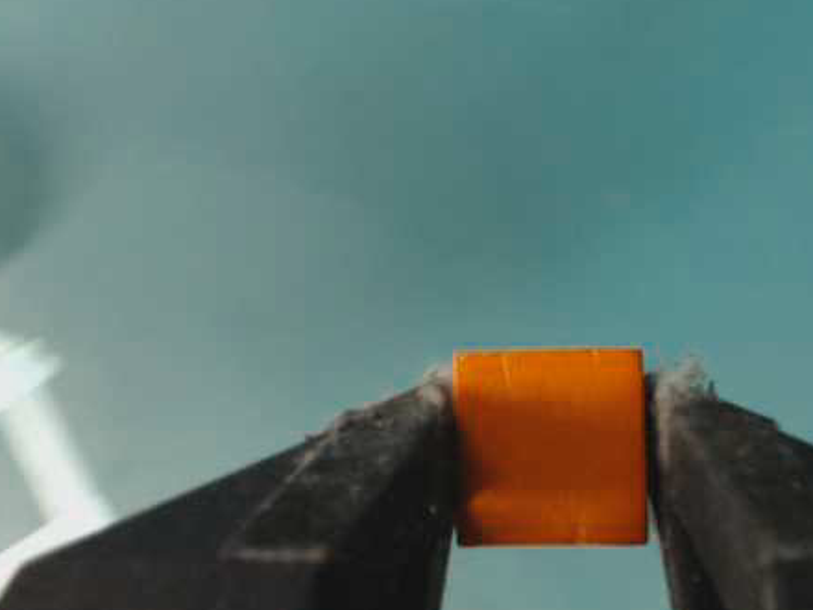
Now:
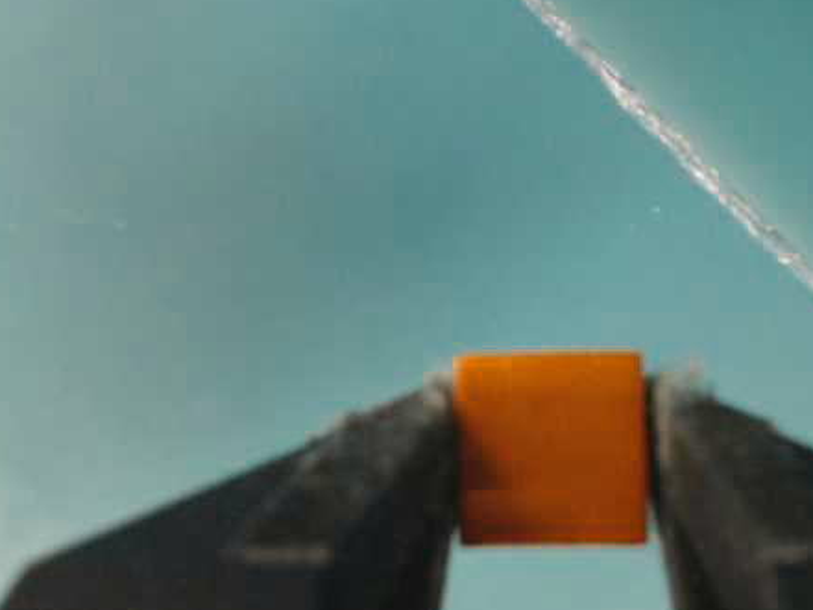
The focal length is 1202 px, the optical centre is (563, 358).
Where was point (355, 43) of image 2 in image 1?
out of view
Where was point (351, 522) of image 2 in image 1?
on the gripper
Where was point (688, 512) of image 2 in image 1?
on the gripper
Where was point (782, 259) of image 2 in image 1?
out of view
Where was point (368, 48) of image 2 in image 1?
out of view
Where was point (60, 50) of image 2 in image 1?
out of view
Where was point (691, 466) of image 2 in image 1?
on the gripper
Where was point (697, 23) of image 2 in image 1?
out of view
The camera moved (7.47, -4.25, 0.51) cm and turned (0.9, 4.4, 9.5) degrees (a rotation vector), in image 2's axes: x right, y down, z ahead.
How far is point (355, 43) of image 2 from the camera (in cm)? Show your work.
Match in image 1: out of view, so can't triangulate
Depth by eye ≈ 31.6 cm
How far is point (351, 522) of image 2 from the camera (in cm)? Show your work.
Match in image 1: it moves with the camera, so can't triangulate
Depth by eye ≈ 10.1 cm
